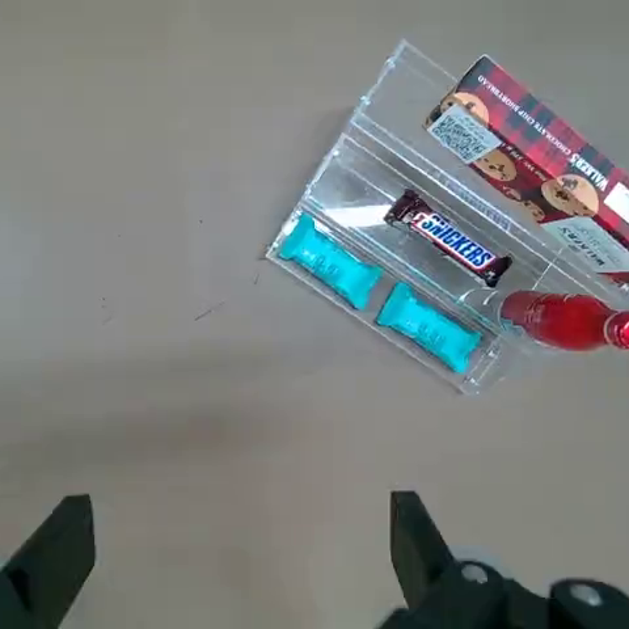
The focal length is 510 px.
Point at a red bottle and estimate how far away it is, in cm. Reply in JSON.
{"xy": [568, 321], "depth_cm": 44.3}
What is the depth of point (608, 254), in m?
0.435
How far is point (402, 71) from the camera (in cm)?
58.3
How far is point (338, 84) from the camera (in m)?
0.620
